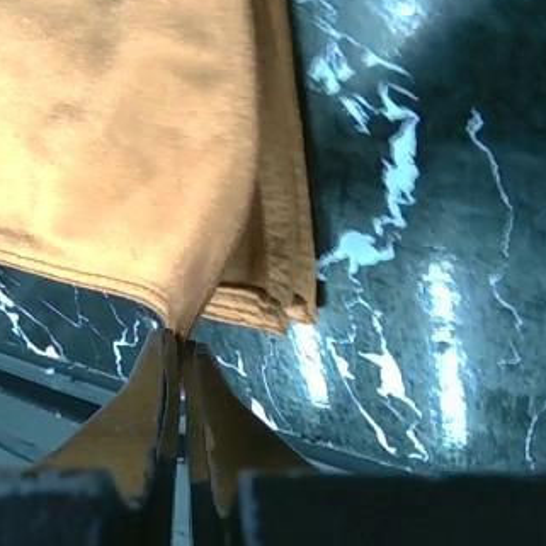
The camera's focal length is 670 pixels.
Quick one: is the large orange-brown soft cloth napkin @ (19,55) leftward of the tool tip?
Yes
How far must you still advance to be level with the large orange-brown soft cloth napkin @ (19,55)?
~60 mm
